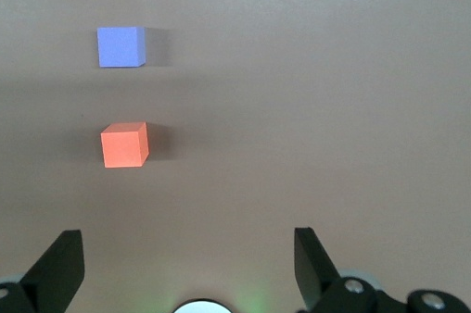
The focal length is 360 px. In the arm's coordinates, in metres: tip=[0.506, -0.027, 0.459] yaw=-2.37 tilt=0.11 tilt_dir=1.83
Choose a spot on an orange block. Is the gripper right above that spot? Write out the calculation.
Orange block: pixel (124, 142)
Going straight down, the gripper lands at: (218, 82)
Offset right in the image: about -0.151 m
Offset up in the image: about -0.088 m
Image right, in the arm's axes = (cos(yaw), sin(yaw)) = (cos(-2.37), sin(-2.37)) = (-0.717, -0.697)
Image up, in the arm's axes = (-sin(yaw), cos(yaw)) = (0.697, -0.717)
Move = offset right * image right + offset up * image up = -0.151 * (-0.717, -0.697) + (-0.088) * (0.697, -0.717) = (0.047, 0.168) m
Target = tip + move = (0.506, -0.027) + (0.047, 0.168) = (0.553, 0.141) m
Distance to move = sqrt(0.047^2 + 0.168^2) = 0.174 m
Lined up (within 0.02 m)? 0.174 >= 0.02, so no
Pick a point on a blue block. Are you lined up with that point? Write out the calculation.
Blue block: pixel (122, 49)
Going straight down, the gripper lands at: (218, 82)
Offset right in the image: about -0.142 m
Offset up in the image: about 0.062 m
Image right, in the arm's axes = (cos(yaw), sin(yaw)) = (cos(-2.37), sin(-2.37)) = (-0.717, -0.697)
Image up, in the arm's axes = (-sin(yaw), cos(yaw)) = (0.697, -0.717)
Move = offset right * image right + offset up * image up = -0.142 * (-0.717, -0.697) + 0.062 * (0.697, -0.717) = (0.145, 0.055) m
Target = tip + move = (0.506, -0.027) + (0.145, 0.055) = (0.651, 0.028) m
Distance to move = sqrt(0.145^2 + 0.055^2) = 0.155 m
Lined up (within 0.02 m)? 0.155 >= 0.02, so no
